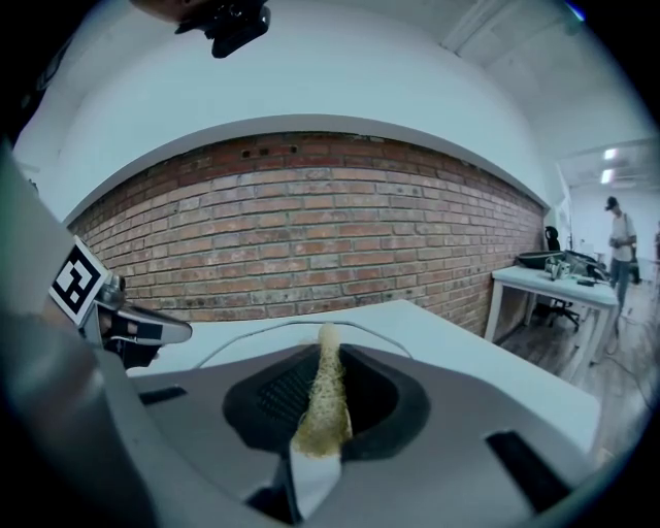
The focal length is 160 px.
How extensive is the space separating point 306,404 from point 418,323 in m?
0.39

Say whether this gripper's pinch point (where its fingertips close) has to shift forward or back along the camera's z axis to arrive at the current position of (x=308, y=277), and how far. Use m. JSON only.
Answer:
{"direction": "forward", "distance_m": 0.491}

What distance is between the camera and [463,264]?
733 mm

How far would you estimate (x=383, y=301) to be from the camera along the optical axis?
661 mm

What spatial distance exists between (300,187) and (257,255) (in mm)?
308

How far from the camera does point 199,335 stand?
1.174ft

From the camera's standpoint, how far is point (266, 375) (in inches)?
2.39

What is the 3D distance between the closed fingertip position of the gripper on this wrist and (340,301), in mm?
532

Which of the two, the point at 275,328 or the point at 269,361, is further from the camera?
the point at 275,328

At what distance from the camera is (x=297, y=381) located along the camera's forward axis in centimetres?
7.6

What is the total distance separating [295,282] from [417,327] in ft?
1.44

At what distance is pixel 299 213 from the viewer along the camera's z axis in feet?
1.86

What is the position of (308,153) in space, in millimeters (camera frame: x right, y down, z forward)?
(-89, -457, 544)

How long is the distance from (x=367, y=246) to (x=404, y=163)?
0.45 meters

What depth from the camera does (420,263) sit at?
2.217 ft

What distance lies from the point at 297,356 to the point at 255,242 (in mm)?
551

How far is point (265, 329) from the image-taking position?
1.355ft

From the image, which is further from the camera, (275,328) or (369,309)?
(369,309)

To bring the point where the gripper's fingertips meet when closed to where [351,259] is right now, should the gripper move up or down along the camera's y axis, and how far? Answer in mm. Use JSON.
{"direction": "up", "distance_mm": 82}

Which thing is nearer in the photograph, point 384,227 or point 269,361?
point 269,361

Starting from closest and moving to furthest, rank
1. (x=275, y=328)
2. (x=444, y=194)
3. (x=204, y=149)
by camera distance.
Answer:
(x=275, y=328)
(x=204, y=149)
(x=444, y=194)

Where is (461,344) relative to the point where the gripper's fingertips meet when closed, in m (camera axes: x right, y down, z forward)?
(0.282, 0.112, 0.145)

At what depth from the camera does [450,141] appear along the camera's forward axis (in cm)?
49.6

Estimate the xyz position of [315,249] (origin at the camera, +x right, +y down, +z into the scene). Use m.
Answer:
(-0.061, -0.067, 0.590)

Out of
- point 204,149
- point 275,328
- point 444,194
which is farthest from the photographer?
point 444,194

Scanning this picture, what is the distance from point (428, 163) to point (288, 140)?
0.68m

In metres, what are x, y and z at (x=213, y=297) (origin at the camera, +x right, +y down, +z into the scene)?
(-0.474, 0.125, 0.541)
